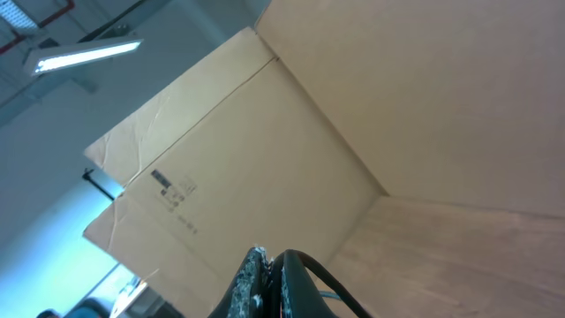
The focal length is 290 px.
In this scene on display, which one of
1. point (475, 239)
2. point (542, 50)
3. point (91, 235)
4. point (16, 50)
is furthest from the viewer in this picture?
point (16, 50)

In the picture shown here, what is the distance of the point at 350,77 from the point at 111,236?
791 millimetres

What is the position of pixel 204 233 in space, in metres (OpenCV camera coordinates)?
(-0.235, 0.236, 0.890)

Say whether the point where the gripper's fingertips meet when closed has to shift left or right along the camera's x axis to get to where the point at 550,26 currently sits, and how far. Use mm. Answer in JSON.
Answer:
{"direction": "right", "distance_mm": 366}

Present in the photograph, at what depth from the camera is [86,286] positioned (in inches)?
122.85

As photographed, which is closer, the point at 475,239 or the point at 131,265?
the point at 475,239

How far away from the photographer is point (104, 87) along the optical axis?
326.8 centimetres

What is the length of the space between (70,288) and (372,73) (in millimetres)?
3822

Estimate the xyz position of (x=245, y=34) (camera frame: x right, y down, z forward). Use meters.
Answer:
(-0.115, -0.414, 0.964)

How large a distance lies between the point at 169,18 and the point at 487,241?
3.911m

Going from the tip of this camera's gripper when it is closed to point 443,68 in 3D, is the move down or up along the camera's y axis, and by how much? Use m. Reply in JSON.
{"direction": "up", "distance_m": 0.204}

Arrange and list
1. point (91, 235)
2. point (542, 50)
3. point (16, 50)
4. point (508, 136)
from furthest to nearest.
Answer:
point (16, 50)
point (91, 235)
point (508, 136)
point (542, 50)

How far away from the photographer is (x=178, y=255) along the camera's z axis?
86.0 cm

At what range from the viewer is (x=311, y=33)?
0.739 m

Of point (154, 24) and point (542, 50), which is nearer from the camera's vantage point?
point (542, 50)

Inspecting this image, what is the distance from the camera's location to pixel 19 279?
2954mm

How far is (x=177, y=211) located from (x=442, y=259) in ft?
2.429

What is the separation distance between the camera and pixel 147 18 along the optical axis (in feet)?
11.097

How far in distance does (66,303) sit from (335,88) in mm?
3752

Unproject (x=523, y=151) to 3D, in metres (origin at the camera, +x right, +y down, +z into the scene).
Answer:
(0.472, -0.012, 0.548)

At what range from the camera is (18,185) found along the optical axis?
2.971m

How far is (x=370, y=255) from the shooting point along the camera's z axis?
90.9 centimetres

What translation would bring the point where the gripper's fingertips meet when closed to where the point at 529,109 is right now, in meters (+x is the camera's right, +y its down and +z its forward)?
(0.425, -0.118, 0.389)

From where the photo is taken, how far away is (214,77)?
922 mm

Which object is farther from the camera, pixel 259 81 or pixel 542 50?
pixel 259 81

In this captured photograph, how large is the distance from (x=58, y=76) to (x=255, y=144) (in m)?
3.280

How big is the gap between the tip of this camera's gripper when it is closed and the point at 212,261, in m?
0.876
